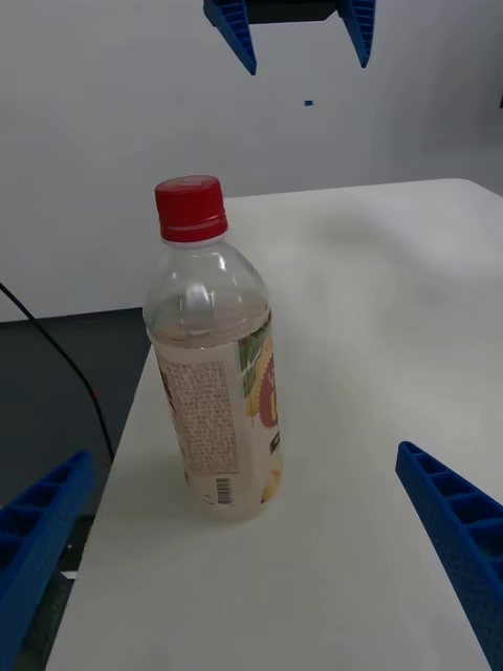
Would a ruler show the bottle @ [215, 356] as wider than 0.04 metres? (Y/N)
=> Y
